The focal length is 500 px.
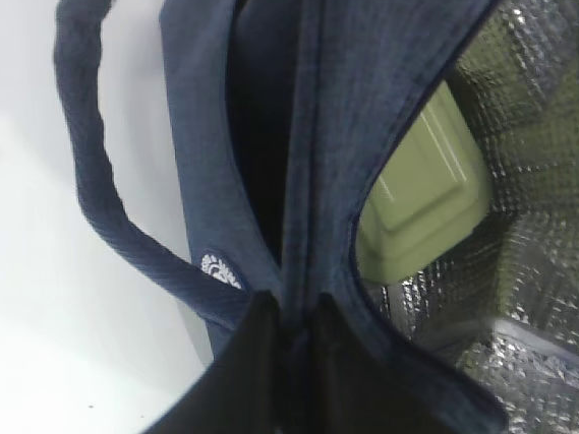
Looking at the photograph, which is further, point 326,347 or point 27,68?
point 27,68

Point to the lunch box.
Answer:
(420, 209)

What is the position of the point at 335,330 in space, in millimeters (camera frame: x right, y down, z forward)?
(9, 22, 97)

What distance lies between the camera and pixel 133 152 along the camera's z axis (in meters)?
0.239

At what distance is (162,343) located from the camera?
0.782ft

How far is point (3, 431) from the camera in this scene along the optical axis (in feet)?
0.678

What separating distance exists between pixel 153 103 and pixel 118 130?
22 mm

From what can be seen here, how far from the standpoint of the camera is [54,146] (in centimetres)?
22.3

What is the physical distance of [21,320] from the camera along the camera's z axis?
21.3 centimetres

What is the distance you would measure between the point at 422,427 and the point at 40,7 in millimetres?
239

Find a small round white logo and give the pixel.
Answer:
[220, 269]

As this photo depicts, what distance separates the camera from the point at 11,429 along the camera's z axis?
208 millimetres

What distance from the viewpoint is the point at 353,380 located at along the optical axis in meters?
0.081

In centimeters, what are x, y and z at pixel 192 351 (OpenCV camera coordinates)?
(-4.7, 6.5, 24.5)

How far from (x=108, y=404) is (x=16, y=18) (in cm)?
17.6

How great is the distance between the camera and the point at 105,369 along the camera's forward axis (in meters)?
0.226

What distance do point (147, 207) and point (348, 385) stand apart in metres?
0.181

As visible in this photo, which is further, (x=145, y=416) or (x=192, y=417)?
(x=145, y=416)

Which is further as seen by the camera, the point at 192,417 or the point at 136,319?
the point at 136,319
